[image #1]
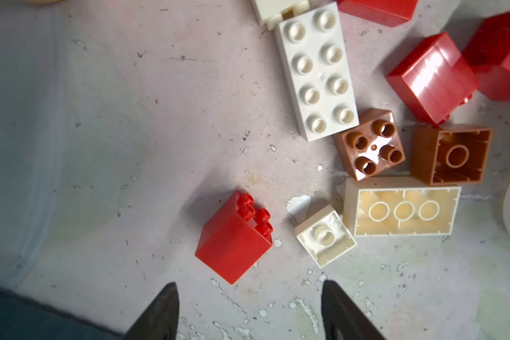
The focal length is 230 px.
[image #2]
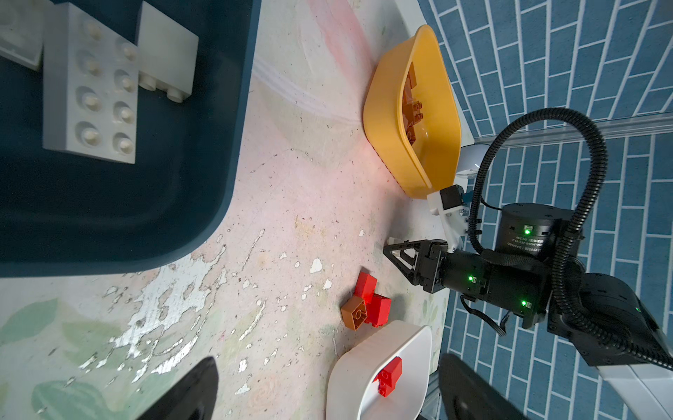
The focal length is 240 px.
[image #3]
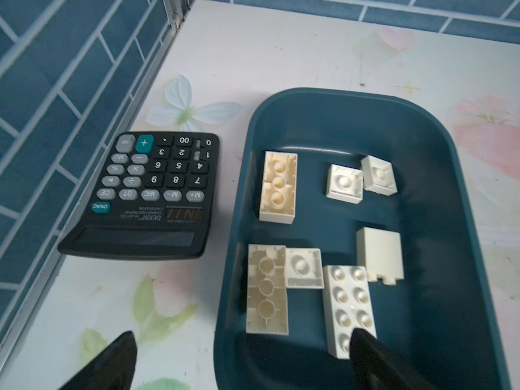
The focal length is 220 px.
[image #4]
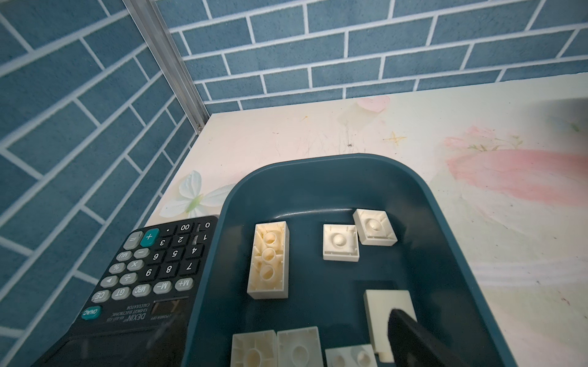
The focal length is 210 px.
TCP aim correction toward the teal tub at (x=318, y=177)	right by 31 millimeters and up by 9 millimeters
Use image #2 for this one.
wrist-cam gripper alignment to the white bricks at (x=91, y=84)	left by 123 millimeters and up by 94 millimeters
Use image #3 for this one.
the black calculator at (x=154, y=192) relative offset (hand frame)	left by 84 millimeters, up by 7 millimeters and forward by 128 millimeters
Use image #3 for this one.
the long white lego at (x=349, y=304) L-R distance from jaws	right by 83 millimeters
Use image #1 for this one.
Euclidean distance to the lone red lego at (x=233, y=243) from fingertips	49 millimeters
